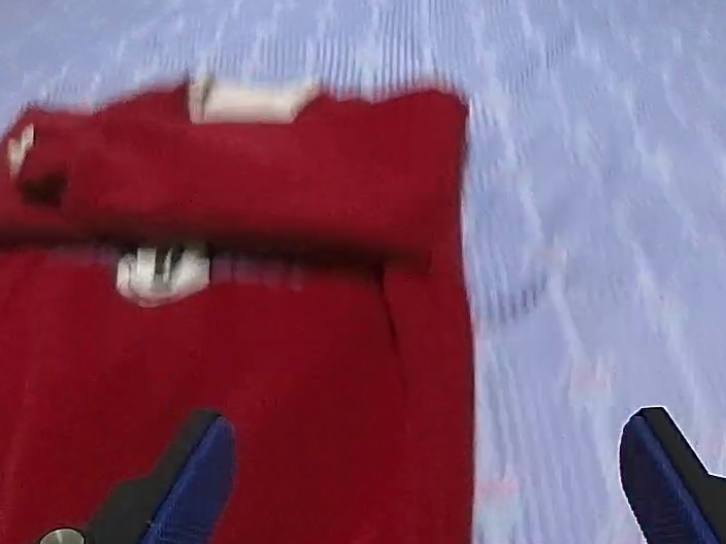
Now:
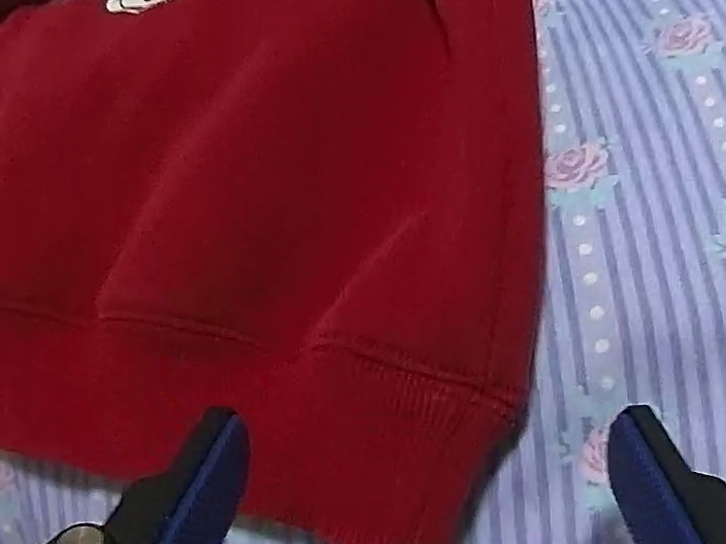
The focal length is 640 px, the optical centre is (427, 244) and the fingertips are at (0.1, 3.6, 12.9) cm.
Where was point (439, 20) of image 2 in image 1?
[401, 361]
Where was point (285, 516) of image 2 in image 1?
out of view
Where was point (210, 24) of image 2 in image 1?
[212, 339]
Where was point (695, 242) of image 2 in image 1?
out of view
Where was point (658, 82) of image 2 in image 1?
[566, 419]
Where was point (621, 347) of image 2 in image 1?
out of view
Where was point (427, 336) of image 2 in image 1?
out of view
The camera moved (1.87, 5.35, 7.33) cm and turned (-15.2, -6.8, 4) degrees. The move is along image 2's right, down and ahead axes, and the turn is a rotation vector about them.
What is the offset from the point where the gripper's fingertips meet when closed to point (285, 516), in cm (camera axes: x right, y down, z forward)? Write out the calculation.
Match in image 1: out of view, so can't triangulate
Depth ≈ 14.5 cm
Right of the camera ≈ -3.5 cm
Down from the camera ≈ 6.7 cm
Offset = (right, down, depth) - fingertips = (-3.5, 6.7, 14.5) - (0.1, 3.6, 12.9) = (-3.6, 3.1, 1.6) cm
If I closed now, would that point be between the fingertips? no
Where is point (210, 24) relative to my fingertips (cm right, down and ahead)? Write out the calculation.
Match in image 1: (212, 339)
Lens distortion: too large to triangulate
Depth ≈ 22.9 cm
Right of the camera ≈ -8.5 cm
Down from the camera ≈ -8.6 cm
Offset = (right, down, depth) - fingertips = (-8.5, -8.6, 22.9) - (0.1, 3.6, 12.9) = (-8.6, -12.2, 10.0) cm
If I closed now, would that point be between the fingertips? no
